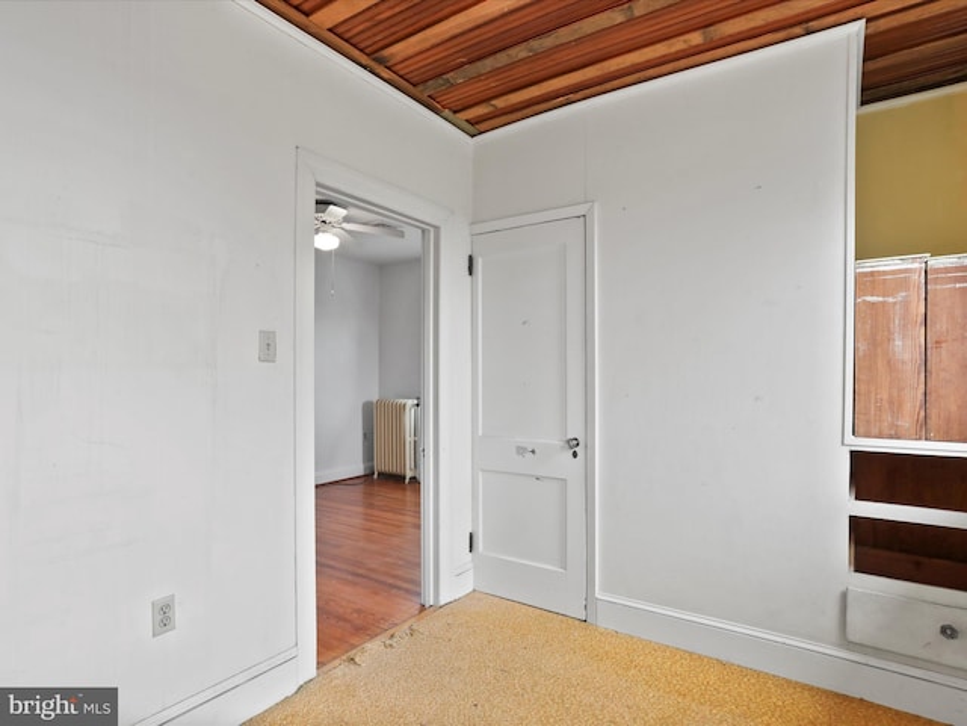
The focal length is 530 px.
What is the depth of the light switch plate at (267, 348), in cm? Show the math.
Opposite edges: (267, 330), (267, 363)
Physical span ≈ 12.4 cm
Span in pixels = 363 - 330 = 33 px
Depth = focal length × physical span / span in pixels = 530 × 12.4 / 33 = 199.2 cm
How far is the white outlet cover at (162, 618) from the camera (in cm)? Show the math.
Opposite edges: (163, 596), (164, 634)
Physical span ≈ 11.9 cm
Span in pixels = √((164 - 163)² + (634 - 596)²) = 38 px
Depth = focal length × physical span / span in pixels = 530 × 11.9 / 38 = 166.0 cm
